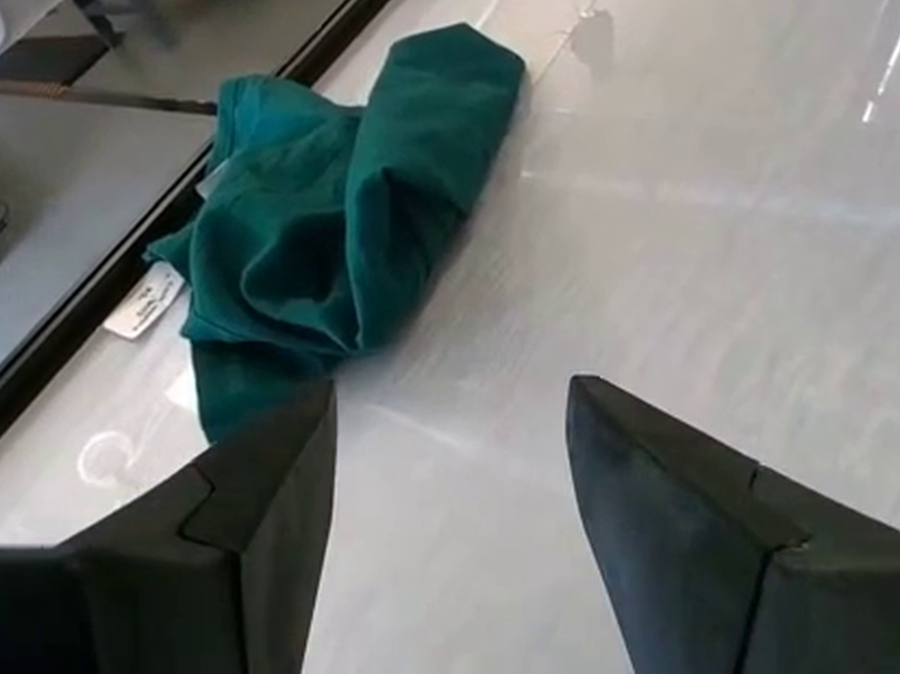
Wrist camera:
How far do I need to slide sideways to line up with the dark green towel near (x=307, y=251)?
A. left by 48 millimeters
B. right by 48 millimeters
A
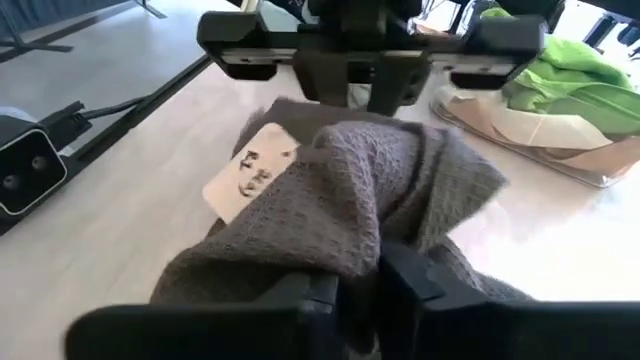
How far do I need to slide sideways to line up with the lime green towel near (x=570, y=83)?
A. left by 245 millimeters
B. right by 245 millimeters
B
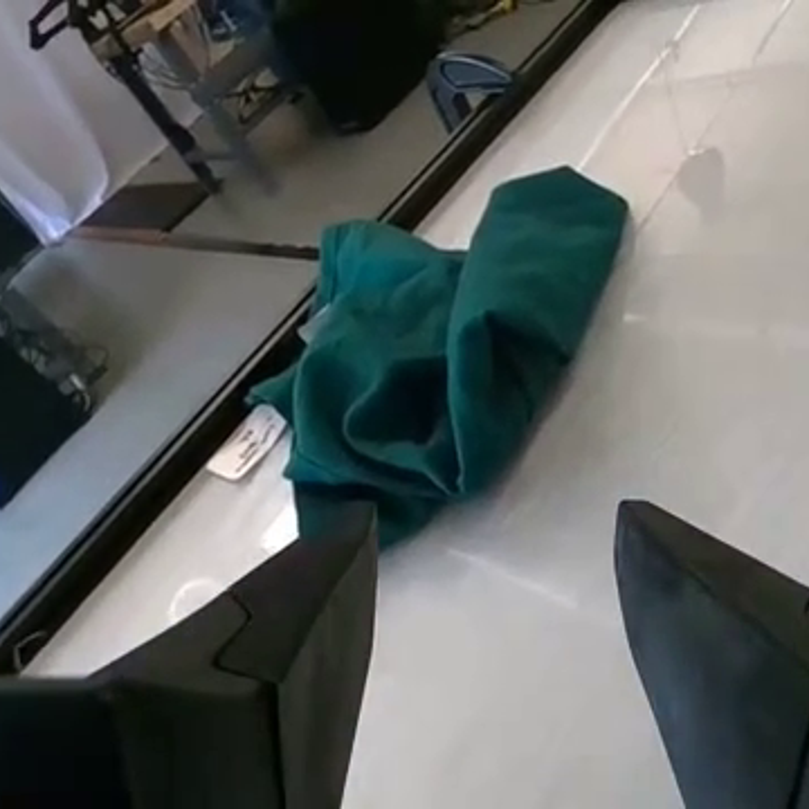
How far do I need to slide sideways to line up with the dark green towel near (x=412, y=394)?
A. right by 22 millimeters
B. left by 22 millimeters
B
